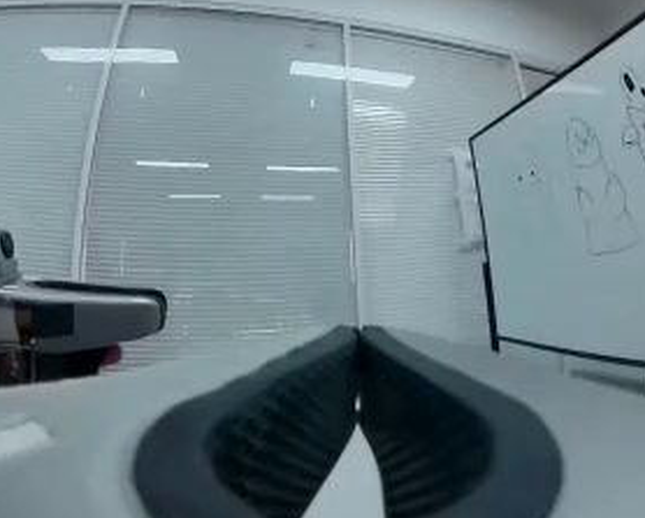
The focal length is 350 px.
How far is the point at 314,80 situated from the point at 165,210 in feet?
2.870

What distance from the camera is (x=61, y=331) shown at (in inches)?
7.10

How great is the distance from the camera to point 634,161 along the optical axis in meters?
0.689

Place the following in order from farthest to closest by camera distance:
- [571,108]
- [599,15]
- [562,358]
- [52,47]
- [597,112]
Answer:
[599,15] → [562,358] → [52,47] → [571,108] → [597,112]

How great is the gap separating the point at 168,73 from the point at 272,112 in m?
0.510

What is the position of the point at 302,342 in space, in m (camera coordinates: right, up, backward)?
(-0.006, -0.026, -0.113)

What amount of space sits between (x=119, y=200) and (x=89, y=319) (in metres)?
1.329

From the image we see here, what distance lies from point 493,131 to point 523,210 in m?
0.376

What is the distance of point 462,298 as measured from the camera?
1605mm

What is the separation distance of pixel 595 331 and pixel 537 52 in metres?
1.927

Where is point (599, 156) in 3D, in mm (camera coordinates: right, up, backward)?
(802, 250, -800)

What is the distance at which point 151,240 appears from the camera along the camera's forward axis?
4.377 ft

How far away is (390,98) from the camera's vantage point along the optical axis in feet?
5.128

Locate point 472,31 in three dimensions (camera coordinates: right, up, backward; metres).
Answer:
(0.913, 1.347, -1.689)

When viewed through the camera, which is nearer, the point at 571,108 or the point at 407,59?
the point at 571,108

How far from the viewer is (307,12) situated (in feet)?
4.804

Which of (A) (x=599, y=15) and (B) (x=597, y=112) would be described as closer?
(B) (x=597, y=112)

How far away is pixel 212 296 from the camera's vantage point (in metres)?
1.378

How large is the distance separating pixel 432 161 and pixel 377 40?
0.716m

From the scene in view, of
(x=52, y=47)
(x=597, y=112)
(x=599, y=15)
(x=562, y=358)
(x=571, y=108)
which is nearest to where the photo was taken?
(x=597, y=112)

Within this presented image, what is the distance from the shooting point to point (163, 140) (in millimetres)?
1343

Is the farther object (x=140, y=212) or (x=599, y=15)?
(x=599, y=15)

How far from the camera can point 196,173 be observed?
1.369m
